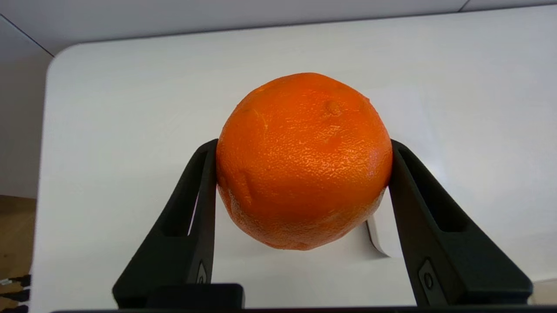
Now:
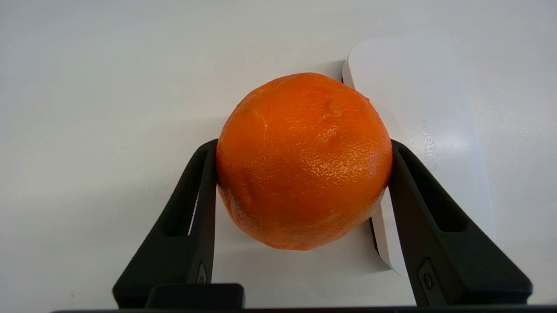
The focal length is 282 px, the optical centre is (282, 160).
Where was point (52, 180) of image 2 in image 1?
[139, 185]
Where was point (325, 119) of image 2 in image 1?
moved
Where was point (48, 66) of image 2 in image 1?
[142, 109]
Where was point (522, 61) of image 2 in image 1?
[477, 104]
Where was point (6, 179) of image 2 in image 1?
[110, 184]
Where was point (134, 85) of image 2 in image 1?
[198, 121]
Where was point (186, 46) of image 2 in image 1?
[233, 95]
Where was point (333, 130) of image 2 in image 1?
moved
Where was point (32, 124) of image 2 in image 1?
[129, 147]
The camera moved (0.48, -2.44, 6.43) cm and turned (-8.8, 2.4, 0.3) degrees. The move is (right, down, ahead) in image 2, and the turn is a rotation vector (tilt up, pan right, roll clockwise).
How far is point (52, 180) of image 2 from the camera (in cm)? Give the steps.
Same point in image 1: (139, 185)
Lens distortion: small
Without the rotation = (139, 185) rotated by (8.8, -2.4, -0.3) degrees = (124, 142)
Disparity in x = 124 - 52 = 72 px
Pixels from centre = 124 - 282 = -158 px
Depth = (focal length · move right - pixels from centre · move ahead) / disparity = (282 · 0.48 - (-158) · 6.43) / 72 = (135.36 - (-1015.94)) / 72 = 1151.3 / 72 = 16.0 cm
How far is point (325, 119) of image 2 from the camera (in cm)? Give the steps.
Same point in image 1: it moved, so can't triangulate
Depth ≈ 9.3 cm
